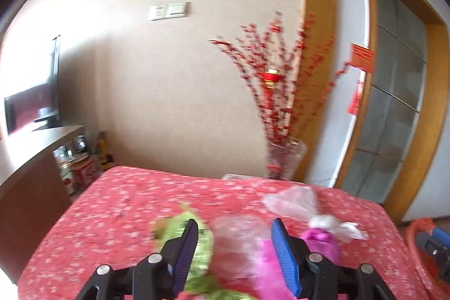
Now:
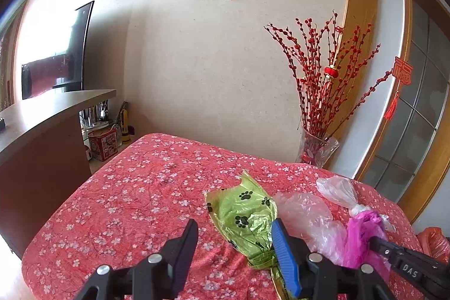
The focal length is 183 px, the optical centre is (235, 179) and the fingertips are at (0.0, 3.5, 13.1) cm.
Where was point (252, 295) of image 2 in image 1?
out of view
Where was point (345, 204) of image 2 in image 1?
[301, 217]
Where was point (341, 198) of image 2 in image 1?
[297, 211]
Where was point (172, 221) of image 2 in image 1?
[122, 251]
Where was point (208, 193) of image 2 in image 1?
[155, 222]
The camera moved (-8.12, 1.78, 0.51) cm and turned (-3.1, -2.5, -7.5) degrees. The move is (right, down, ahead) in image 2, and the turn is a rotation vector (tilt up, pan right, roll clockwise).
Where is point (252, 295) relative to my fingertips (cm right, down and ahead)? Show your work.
Match in image 1: out of view, so can't triangulate
Depth by eye ~ 15.4 cm
Right of the camera ~ 1.7 cm
Down from the camera ~ 11.5 cm
From the fingertips = (right, down, depth) - fingertips = (1.7, 11.5, 15.4) - (0.0, 3.5, 13.1) = (1.7, 8.0, 2.3) cm
Between the fingers? no
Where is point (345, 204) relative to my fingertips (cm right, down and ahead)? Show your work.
Match in image 1: (301, 217)
Lens distortion: too large to triangulate
Depth by eye ~ 27.2 cm
Right of the camera ~ 18.9 cm
Down from the camera ~ 4.3 cm
From the fingertips = (right, down, depth) - fingertips = (18.9, 4.3, 27.2) - (0.0, 3.5, 13.1) = (18.9, 0.8, 14.1) cm
Between the fingers? no
